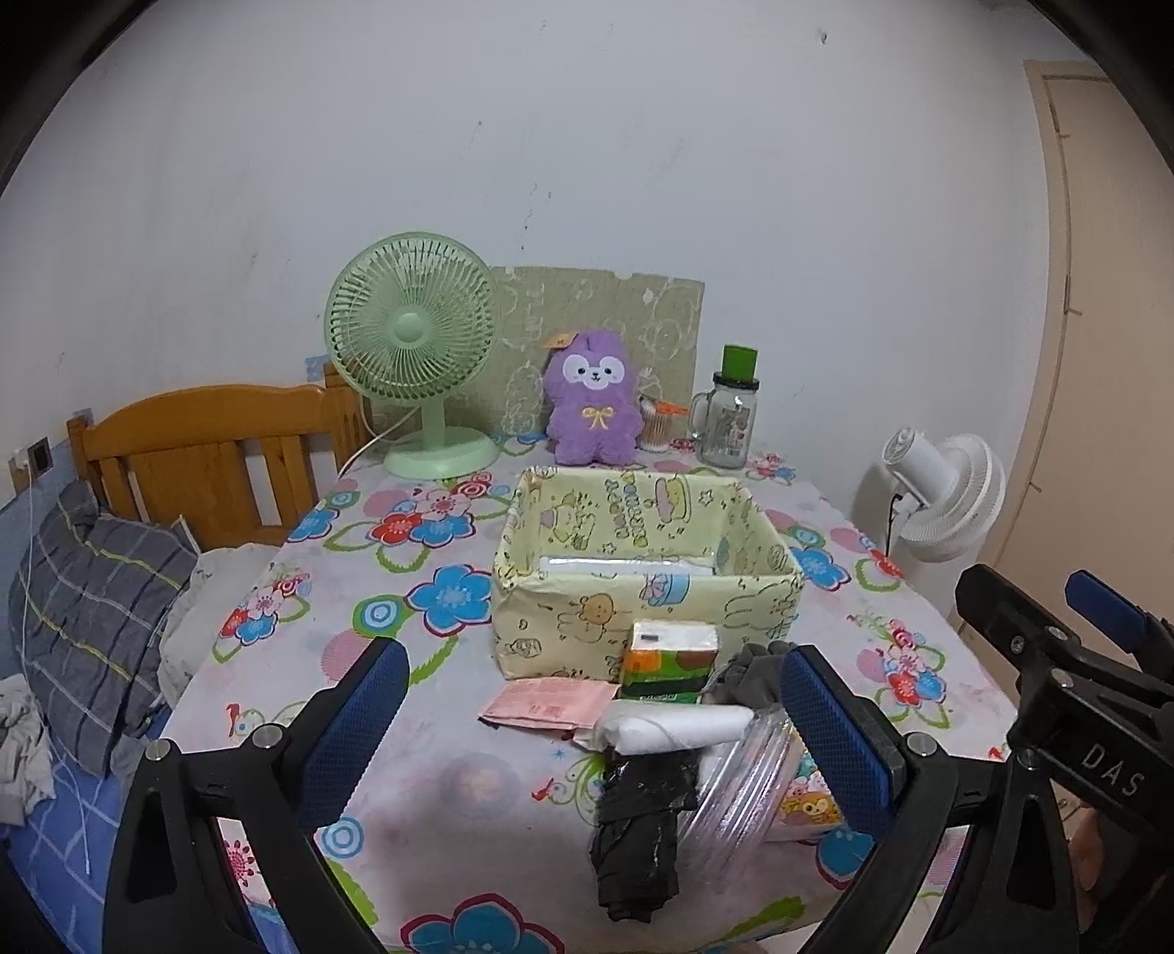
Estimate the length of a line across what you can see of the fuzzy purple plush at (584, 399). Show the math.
Real size ≈ 12.6 cm
Edge pixels: (550, 402), (636, 395)
Size in the image = √((636 − 550)² + (402 − 395)²) = 86 px
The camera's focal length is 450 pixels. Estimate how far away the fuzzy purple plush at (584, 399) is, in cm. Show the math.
Distance = focal length × real size / size in the image = 450 × 12.6 / 86 = 65.9 cm
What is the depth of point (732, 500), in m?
0.39
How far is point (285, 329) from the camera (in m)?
0.61
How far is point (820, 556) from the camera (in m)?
0.46
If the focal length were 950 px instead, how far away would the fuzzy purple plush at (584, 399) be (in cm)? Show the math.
Distance = focal length × real size / size in the image = 950 × 12.6 / 86 = 139.2 cm
